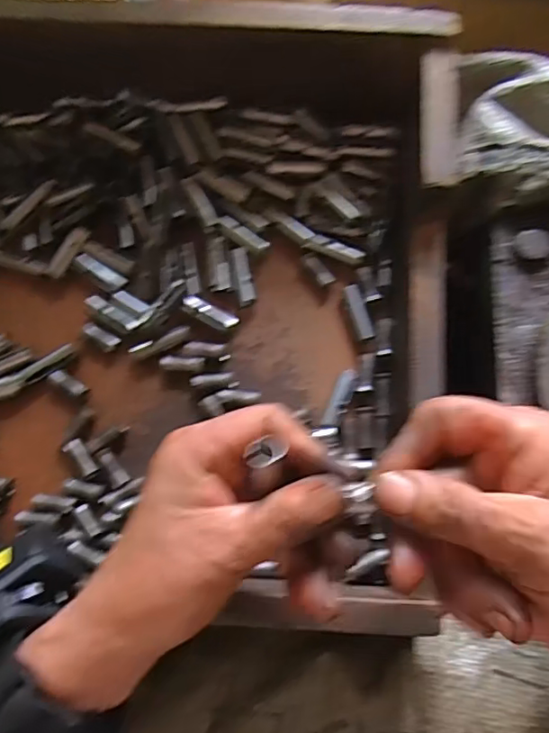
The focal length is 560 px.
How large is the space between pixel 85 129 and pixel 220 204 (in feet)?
0.322

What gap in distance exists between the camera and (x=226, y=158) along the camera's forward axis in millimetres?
366

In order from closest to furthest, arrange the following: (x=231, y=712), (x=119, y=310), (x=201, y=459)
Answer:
(x=201, y=459) → (x=231, y=712) → (x=119, y=310)

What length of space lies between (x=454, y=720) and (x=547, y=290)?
244 millimetres

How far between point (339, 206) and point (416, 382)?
0.425ft

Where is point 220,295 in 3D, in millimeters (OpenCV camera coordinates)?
(-36, -46, 369)

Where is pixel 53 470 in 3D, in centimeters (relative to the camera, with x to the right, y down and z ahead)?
(-13.7, 6.5, 34.9)

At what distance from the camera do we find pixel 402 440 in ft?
0.750

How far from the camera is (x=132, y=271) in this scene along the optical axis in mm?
367

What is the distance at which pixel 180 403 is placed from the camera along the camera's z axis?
1.165 ft

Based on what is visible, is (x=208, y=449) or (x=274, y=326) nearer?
(x=208, y=449)

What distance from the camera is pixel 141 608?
0.214 m

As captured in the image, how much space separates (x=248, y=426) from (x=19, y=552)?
128 mm

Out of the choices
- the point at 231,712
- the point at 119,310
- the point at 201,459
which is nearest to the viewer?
the point at 201,459

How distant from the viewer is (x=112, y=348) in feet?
1.177

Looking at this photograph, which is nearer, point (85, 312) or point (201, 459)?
point (201, 459)

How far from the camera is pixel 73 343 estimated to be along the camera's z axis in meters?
0.362

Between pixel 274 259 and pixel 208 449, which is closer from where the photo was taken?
pixel 208 449

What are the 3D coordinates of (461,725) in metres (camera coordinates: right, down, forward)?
(0.098, 0.189, 0.295)

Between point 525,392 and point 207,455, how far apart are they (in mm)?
196

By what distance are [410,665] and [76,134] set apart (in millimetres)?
381

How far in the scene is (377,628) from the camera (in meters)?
0.275

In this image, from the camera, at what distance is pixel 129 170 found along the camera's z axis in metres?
0.356
